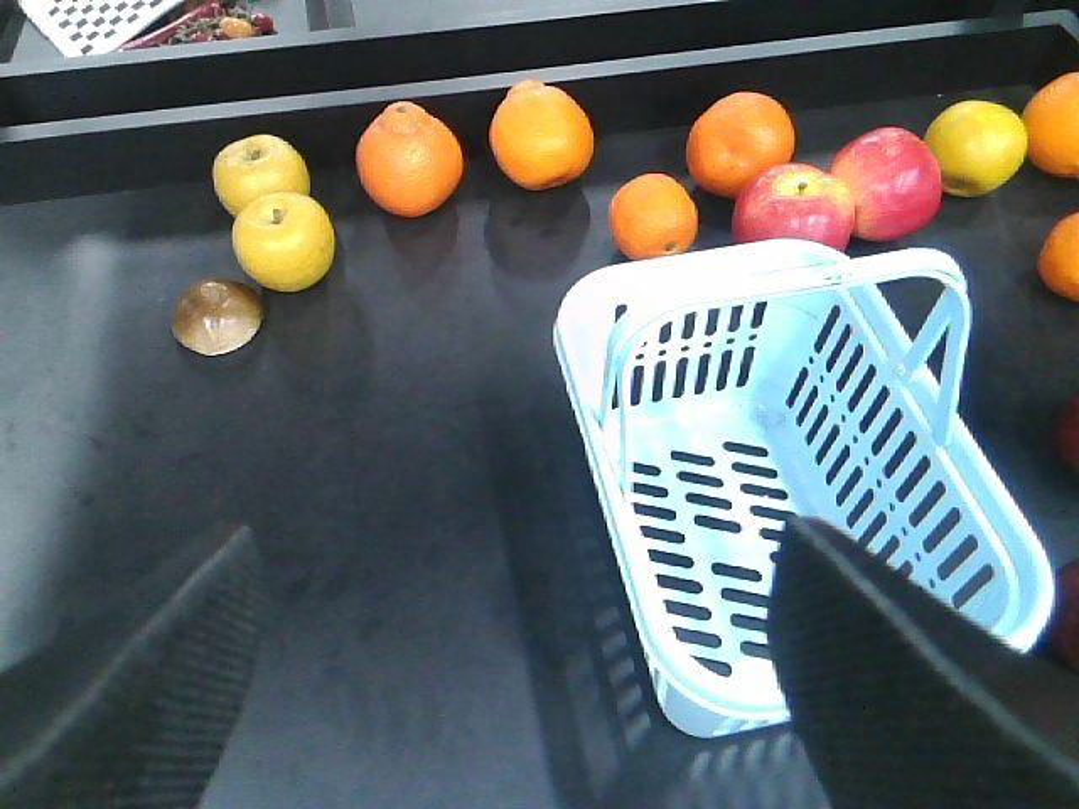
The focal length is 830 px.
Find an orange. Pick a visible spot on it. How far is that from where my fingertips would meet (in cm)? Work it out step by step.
Where the fingertips would meet: pixel (522, 577), depth ≈ 12.0 cm
Orange: pixel (410, 159), depth ≈ 71.4 cm
Ahead = object depth - fingertip depth = 71.4 - 12.0 = 59.4 cm
Right of the fingertips ≈ -9.4 cm
Down from the fingertips ≈ -20.9 cm
Total distance = sqrt(ahead^2 + right^2 + down^2) = sqrt(59.4^2 + (-9.4)^2 + (-20.9)^2) = 63.7 cm
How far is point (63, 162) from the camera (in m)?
0.76
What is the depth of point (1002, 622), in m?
0.39
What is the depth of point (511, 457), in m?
0.61
